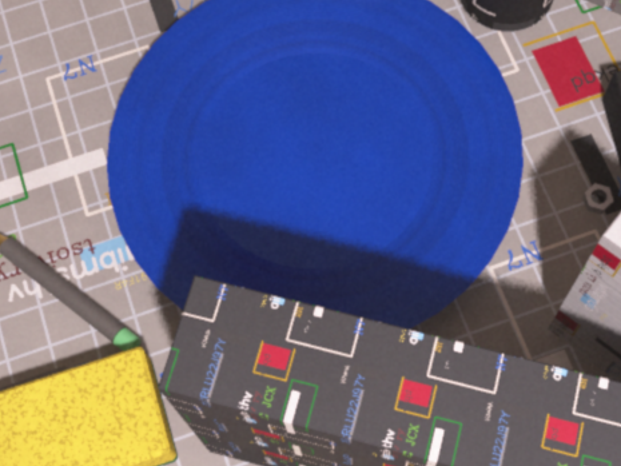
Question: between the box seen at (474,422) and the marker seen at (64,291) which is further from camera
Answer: the marker

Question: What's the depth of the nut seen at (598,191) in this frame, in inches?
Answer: 27.5 inches

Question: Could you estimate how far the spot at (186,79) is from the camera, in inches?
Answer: 28.8 inches

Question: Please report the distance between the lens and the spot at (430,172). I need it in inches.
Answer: 27.9 inches

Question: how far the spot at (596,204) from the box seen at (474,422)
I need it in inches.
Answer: 10.2 inches

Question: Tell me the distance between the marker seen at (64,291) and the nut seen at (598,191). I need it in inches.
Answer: 13.5 inches

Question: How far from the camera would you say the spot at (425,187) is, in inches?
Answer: 27.7 inches

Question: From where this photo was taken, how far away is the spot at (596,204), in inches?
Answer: 27.2 inches

